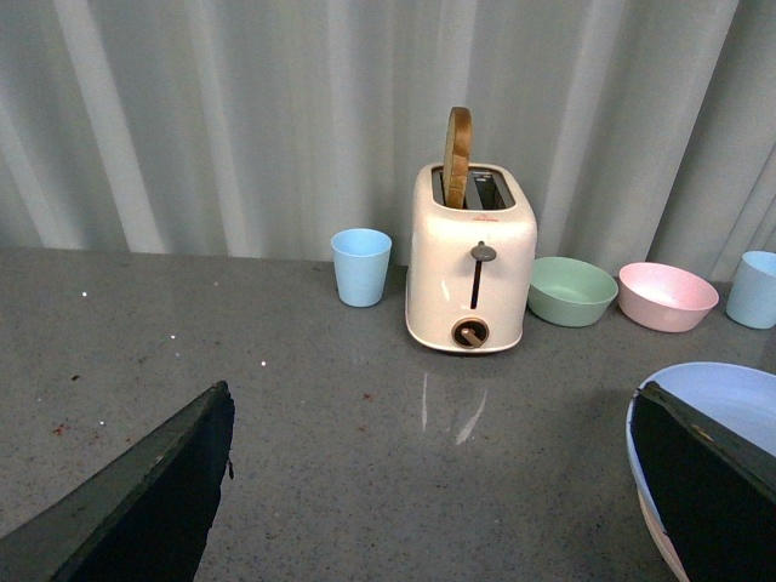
| the toaster left/right of gripper | Right. |
| the light blue plate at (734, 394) distance from fingertips | 42.5 centimetres. |
| forward distance from the gripper tips along the tool axis to the toaster | 34.9 centimetres. |
